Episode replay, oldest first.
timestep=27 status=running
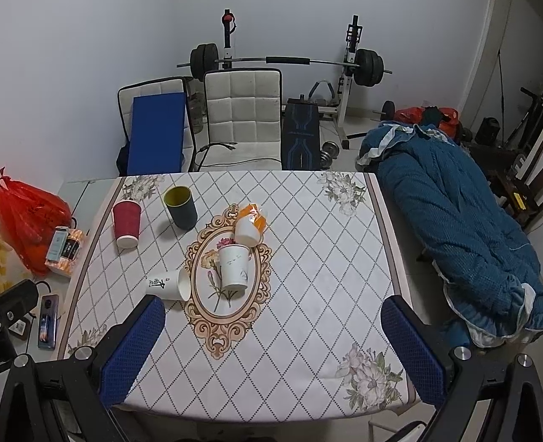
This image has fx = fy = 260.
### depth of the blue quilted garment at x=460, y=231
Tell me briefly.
Approximately 103.6 centimetres.

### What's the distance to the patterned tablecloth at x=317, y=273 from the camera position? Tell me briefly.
About 59.6 centimetres.

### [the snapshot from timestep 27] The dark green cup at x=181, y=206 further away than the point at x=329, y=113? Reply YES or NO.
NO

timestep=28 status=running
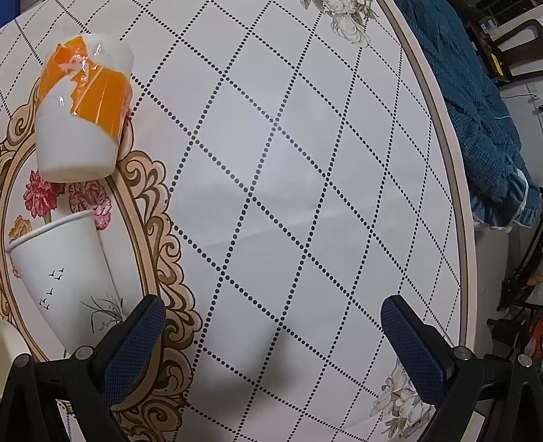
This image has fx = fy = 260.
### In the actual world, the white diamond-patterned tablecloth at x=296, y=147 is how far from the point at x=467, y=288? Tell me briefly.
Around 29.2 centimetres.

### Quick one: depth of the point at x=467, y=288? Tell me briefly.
Roughly 26.7 centimetres.

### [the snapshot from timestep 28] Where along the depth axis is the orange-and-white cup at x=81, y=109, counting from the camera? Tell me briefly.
Roughly 10.9 centimetres.

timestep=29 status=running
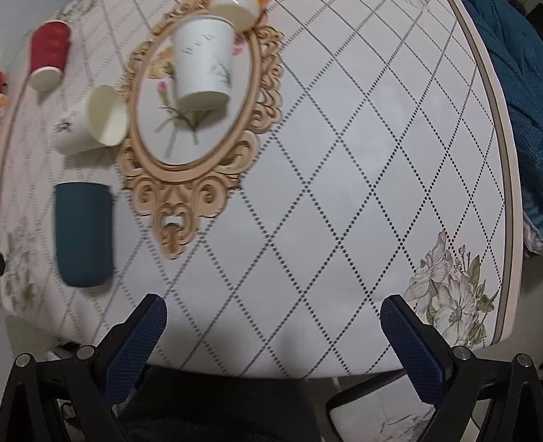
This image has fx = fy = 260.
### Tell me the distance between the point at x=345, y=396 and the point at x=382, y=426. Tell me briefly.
About 16.0 centimetres apart.

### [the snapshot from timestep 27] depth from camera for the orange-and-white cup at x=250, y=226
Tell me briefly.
Its depth is about 60.0 centimetres.

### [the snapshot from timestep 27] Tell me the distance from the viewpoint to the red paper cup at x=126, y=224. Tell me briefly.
That's 60.3 centimetres.

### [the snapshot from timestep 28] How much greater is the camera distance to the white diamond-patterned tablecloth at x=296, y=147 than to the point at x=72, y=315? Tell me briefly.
The white diamond-patterned tablecloth at x=296, y=147 is farther by 9.7 centimetres.

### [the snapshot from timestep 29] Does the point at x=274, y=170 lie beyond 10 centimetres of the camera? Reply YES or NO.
YES

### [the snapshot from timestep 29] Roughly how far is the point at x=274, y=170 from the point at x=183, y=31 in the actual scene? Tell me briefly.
About 17.5 centimetres, straight-line.

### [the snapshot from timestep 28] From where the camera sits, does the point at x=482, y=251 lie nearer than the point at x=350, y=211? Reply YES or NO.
NO

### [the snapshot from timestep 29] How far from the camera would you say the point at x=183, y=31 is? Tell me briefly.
19.7 centimetres, roughly.

